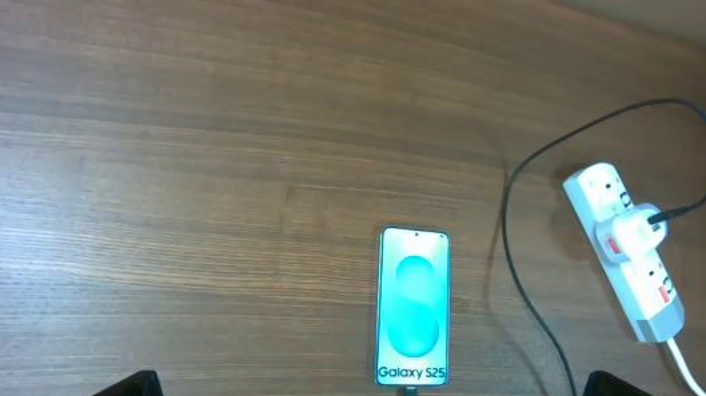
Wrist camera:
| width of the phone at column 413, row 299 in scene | 6.9 centimetres. |
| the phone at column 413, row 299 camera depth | 40.8 centimetres. |
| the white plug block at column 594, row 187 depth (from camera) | 47.3 centimetres. |
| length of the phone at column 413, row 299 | 14.5 centimetres. |
